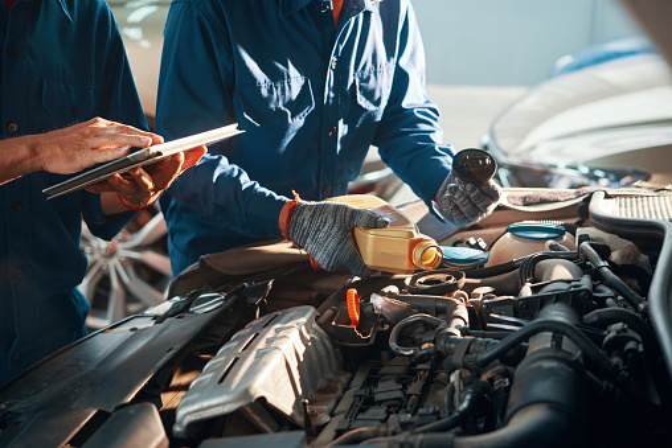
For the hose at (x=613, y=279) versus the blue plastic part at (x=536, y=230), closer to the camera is the hose.
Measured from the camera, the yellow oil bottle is 156 cm away.
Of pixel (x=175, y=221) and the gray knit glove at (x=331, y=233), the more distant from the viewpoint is pixel (x=175, y=221).
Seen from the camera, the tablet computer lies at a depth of 143 cm.
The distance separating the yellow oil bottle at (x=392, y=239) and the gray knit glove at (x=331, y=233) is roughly 10 cm.
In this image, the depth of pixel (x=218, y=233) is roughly 190 cm.
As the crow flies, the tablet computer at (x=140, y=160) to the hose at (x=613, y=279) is 62 cm.
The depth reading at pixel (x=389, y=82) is 201 cm.
